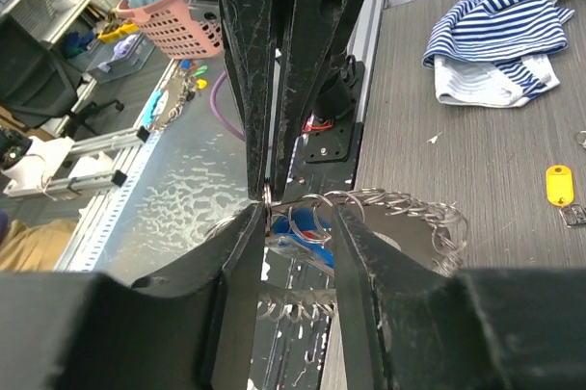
Find: distance between gripper tips and the yellow tag at (560, 185). Answer: 0.348 m from the fingertips.
